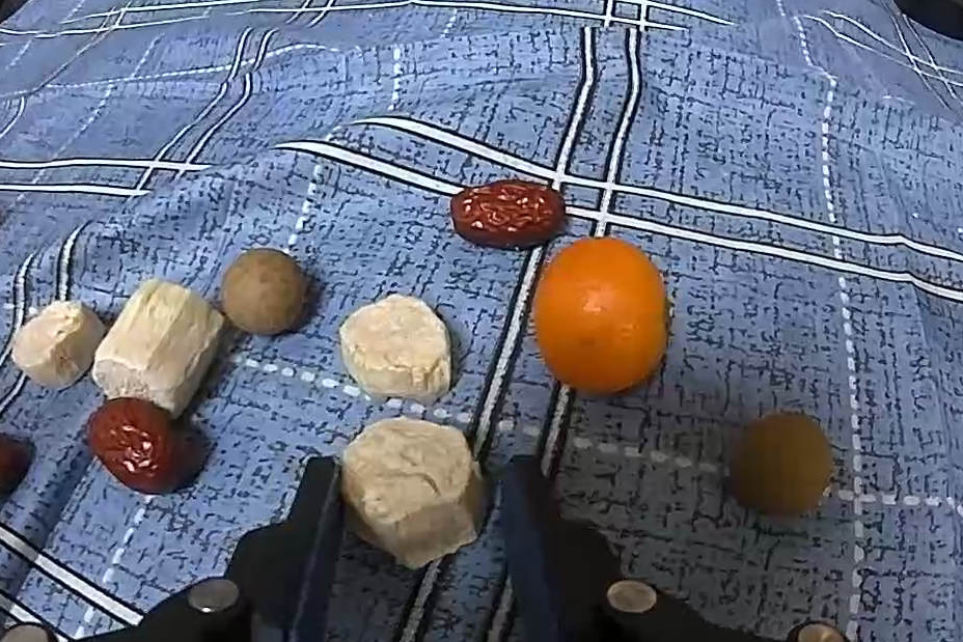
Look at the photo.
approx. length of the red date at pixel <502, 212> = 0.028 m
width of the orange fruit at pixel <600, 296> in scene = 0.026 m
the red date at pixel <502, 212> est. width = 0.017 m
farther from camera (the brown fruit at pixel <139, 441> vs the red date at pixel <502, 212>) = The red date
